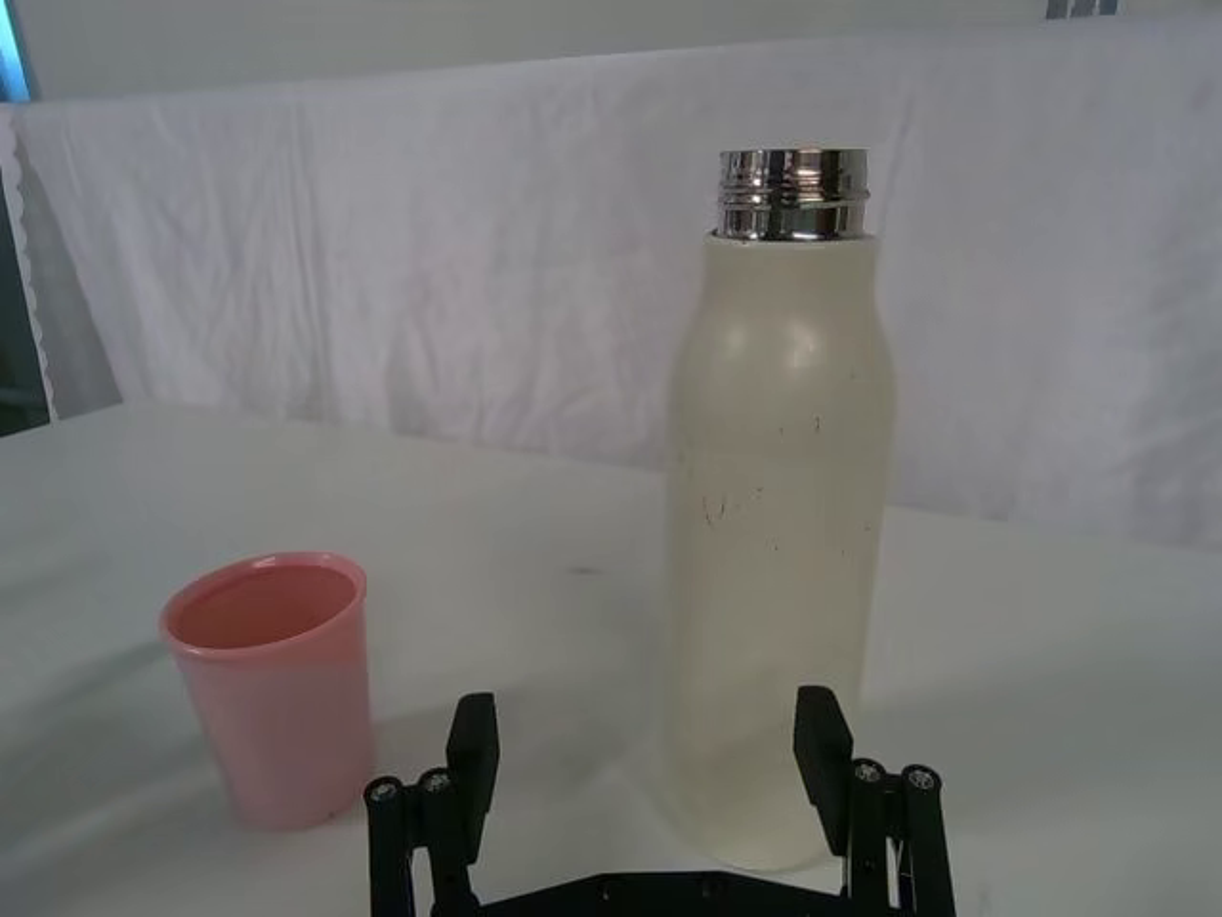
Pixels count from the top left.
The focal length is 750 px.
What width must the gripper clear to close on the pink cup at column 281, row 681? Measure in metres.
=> 0.06 m.
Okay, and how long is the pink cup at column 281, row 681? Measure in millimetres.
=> 99 mm.
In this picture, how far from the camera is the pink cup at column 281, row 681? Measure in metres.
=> 0.24 m.
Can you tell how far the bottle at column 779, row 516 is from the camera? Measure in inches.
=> 8 in.
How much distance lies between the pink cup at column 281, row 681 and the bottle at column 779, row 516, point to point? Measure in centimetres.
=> 17 cm.
